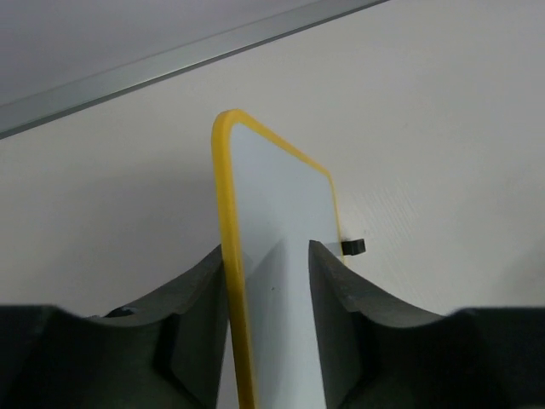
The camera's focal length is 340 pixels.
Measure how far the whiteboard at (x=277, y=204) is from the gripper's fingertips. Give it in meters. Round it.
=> 0.02
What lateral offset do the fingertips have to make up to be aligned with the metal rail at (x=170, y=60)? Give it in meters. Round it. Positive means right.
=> -0.10
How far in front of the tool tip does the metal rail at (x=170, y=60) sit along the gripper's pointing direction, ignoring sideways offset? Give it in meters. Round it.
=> 0.24
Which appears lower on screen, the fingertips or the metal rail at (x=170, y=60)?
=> the fingertips
